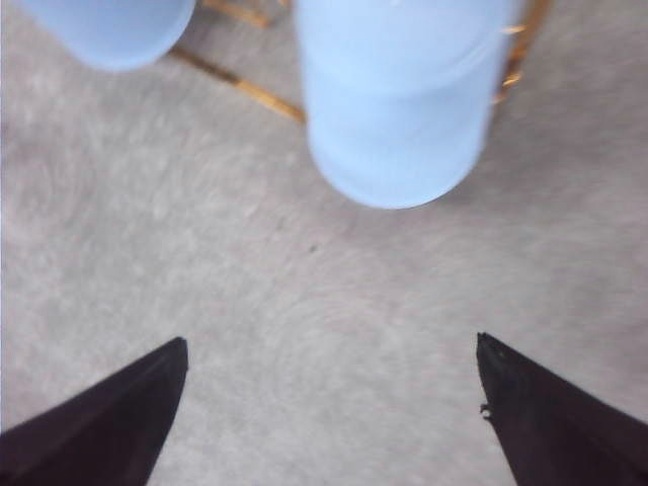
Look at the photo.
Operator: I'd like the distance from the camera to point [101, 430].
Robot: That's 3 inches.
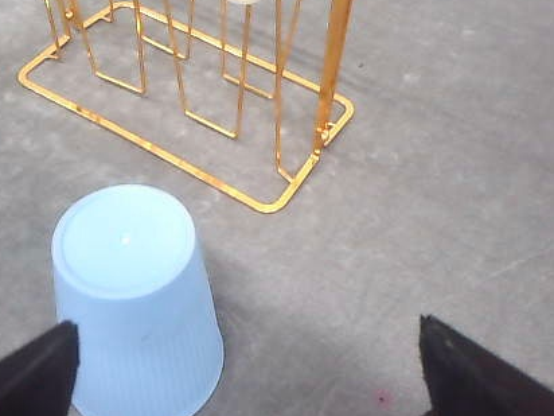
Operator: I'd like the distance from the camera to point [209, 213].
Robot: That's 15 inches.
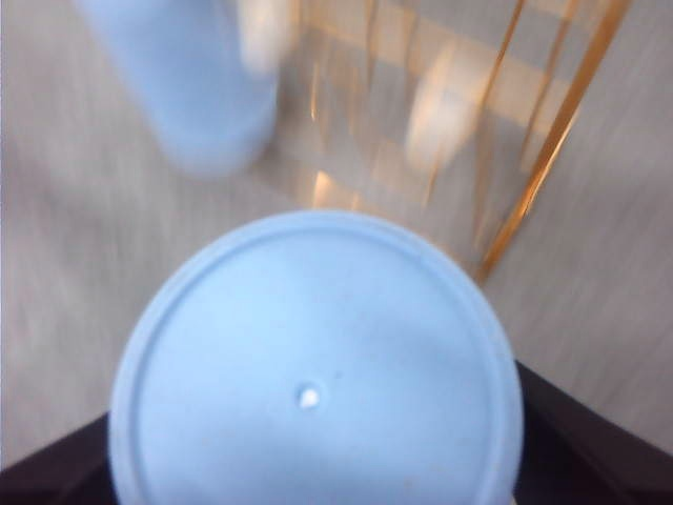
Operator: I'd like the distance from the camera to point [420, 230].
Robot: That's 12 inches.
